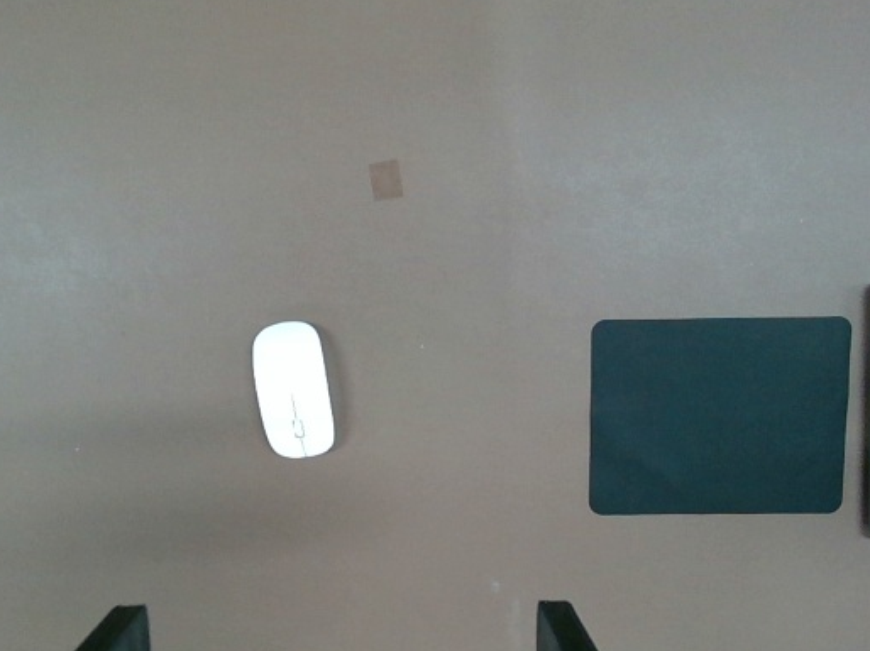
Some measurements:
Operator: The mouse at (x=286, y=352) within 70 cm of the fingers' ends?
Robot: Yes.
